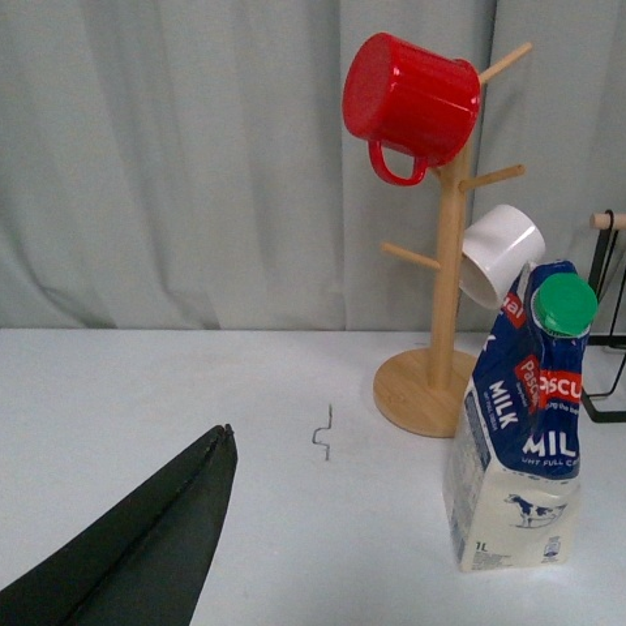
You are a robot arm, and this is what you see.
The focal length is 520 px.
Q: Which would be the incorrect pick if the instruction was 'take the one on the right in this view', the cup or the green cap at x=566, y=300?
A: the cup
Q: Dragging the mouse pointer from the cup to the green cap at x=566, y=300 in this image, which way would it move, left or right?
A: right
